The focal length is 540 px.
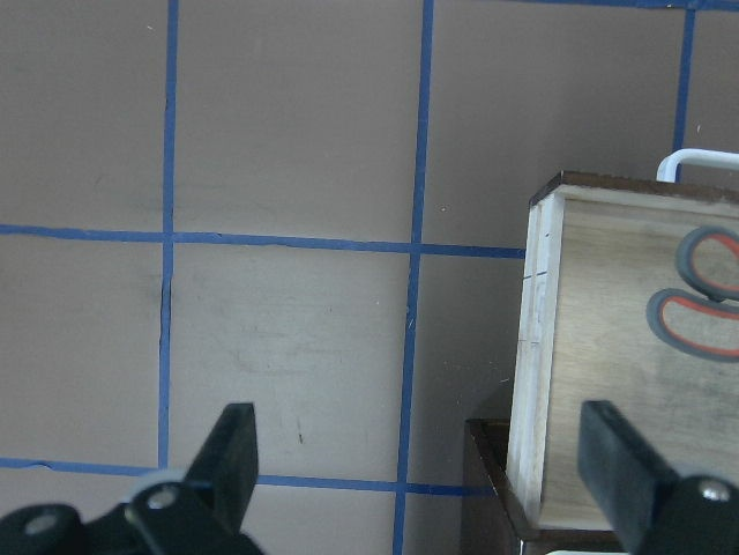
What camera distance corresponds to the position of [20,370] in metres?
0.53

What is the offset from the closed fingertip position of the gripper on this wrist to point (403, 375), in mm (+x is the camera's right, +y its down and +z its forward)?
(13, 58, 368)

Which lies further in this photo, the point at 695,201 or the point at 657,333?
the point at 657,333

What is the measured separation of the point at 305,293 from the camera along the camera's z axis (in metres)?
0.52

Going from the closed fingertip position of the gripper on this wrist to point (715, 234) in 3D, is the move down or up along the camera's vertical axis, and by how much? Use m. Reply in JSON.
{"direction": "up", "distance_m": 0.070}

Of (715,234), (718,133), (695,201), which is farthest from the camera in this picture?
(718,133)

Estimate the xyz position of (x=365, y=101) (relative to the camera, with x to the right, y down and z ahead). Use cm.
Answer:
(-1.3, -16.5, 50.9)

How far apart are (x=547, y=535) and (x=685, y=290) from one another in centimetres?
21.4

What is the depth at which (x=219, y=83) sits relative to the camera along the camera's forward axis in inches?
20.10

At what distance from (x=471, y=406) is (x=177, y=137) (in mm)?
385

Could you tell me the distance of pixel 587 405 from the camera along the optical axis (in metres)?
0.14

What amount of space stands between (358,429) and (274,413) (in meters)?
0.09

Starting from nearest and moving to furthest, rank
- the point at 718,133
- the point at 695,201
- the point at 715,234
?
1. the point at 695,201
2. the point at 715,234
3. the point at 718,133

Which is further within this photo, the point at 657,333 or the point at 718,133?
the point at 718,133

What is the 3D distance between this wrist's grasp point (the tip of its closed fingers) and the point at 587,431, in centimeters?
4.7

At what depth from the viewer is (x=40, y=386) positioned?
1.756 ft

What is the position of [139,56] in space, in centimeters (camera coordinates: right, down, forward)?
(-22.7, -20.8, 51.0)

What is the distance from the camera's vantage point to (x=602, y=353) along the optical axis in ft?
1.34

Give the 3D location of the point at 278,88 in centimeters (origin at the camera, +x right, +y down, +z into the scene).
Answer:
(-9.4, -17.7, 51.0)

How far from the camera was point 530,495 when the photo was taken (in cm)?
36.4

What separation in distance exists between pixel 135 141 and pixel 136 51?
0.277ft

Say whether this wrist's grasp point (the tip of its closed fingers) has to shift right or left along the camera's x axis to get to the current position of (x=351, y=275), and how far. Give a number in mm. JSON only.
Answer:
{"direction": "left", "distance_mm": 38}

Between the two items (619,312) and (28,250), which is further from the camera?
(28,250)

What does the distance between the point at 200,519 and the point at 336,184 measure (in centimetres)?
44.3

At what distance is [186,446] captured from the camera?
53.7cm

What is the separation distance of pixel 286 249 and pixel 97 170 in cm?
19.7

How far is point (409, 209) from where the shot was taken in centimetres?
51.6
